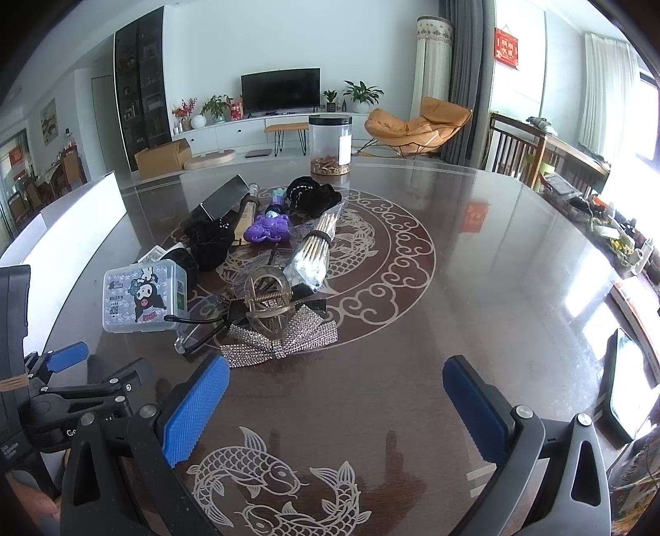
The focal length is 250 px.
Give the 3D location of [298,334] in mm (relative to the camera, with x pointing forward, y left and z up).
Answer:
(193, 28, -40)

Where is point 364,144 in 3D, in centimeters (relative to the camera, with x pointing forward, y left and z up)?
(255.4, -33.9, 155.5)

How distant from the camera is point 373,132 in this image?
71.71 inches

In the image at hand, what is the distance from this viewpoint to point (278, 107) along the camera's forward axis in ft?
7.883

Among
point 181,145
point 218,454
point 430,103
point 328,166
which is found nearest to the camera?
point 218,454

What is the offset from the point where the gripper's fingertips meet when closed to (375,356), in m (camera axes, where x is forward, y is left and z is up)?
(0.066, -0.032, -0.022)

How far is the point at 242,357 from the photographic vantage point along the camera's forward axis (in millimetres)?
187

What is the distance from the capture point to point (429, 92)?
202.2cm

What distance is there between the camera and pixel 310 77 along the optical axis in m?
2.175

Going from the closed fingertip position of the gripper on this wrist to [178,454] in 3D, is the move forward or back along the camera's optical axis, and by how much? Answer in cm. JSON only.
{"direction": "back", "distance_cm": 7.6}

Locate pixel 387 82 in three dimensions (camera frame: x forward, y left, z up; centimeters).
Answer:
(222.9, -61.8, 232.7)

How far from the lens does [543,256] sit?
0.307m

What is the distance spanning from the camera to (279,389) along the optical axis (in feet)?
0.565

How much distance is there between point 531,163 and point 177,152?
3522 millimetres

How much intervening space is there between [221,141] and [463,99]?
274.7 cm

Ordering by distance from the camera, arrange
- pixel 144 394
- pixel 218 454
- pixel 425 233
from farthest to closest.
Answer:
1. pixel 425 233
2. pixel 144 394
3. pixel 218 454

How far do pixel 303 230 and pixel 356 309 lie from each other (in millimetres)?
146

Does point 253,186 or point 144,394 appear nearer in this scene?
point 144,394

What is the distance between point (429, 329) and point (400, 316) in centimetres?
3.0

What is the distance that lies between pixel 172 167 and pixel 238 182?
9.180 feet

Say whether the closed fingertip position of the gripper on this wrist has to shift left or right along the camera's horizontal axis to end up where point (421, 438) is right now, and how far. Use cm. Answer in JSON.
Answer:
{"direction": "right", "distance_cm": 5.9}

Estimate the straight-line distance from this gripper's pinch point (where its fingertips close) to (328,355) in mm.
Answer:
70

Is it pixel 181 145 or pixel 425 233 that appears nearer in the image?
pixel 425 233

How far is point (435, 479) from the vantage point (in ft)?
0.395

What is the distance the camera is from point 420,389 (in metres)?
0.172

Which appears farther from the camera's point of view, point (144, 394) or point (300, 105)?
point (300, 105)

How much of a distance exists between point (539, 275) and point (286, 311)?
337mm
